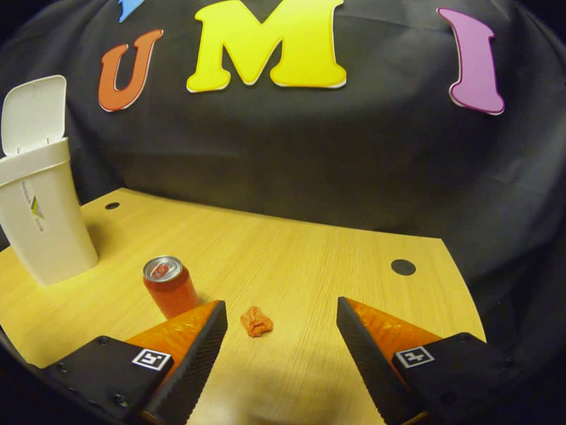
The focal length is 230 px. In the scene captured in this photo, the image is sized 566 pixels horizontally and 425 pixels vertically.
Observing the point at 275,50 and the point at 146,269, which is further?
the point at 275,50

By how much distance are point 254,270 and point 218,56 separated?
1.663ft

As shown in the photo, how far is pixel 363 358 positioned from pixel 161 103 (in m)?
0.65

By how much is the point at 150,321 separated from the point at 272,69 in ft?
1.77

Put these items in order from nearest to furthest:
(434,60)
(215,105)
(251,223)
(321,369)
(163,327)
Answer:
(163,327) < (321,369) < (434,60) < (215,105) < (251,223)

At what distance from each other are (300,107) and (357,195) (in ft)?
0.79

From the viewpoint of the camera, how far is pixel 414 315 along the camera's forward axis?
0.923ft

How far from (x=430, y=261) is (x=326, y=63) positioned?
0.50m

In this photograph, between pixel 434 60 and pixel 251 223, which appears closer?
pixel 434 60

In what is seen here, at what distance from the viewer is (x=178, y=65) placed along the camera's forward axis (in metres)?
0.40

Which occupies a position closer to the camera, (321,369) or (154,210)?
(321,369)

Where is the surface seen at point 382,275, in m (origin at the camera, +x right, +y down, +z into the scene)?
(0.184, 0.135, 0.380)

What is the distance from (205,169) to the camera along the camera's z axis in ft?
1.76

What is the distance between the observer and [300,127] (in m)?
0.41

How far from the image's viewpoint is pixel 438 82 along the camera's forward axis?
28.2 cm

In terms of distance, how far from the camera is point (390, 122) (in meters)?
0.36

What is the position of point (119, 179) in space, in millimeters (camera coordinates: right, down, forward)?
(-588, -129, 651)

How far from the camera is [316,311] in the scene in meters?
0.31

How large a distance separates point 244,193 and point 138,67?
52.9 centimetres

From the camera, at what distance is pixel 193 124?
46.7 centimetres

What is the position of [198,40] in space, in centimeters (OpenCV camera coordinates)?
(-20.0, -45.1, 35.5)

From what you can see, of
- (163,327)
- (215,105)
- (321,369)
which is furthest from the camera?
(215,105)

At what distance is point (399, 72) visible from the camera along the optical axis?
0.30 m
